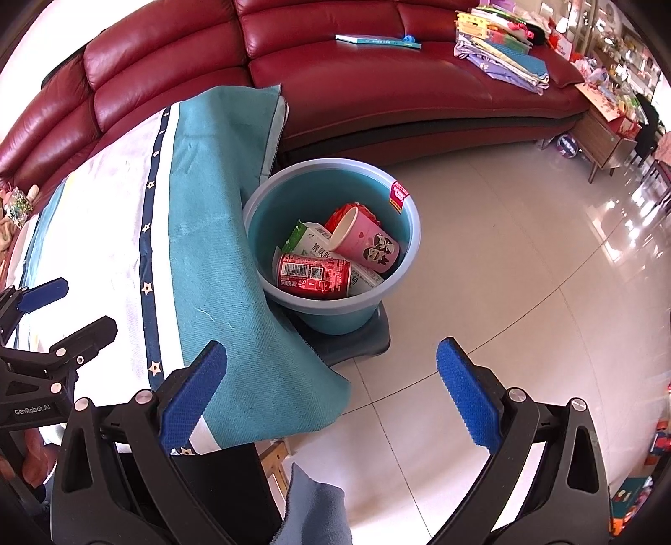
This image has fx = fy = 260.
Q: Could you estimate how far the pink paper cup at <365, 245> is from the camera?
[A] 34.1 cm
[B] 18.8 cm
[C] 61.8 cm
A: [A]
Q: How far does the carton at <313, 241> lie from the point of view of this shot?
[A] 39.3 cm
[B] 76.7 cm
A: [A]
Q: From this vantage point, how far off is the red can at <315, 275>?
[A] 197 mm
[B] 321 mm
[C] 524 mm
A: [B]
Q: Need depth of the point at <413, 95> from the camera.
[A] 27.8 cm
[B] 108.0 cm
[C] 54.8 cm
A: [C]
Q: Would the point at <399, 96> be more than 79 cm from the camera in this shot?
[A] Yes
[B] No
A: [B]
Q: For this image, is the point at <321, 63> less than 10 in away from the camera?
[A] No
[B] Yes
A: [A]
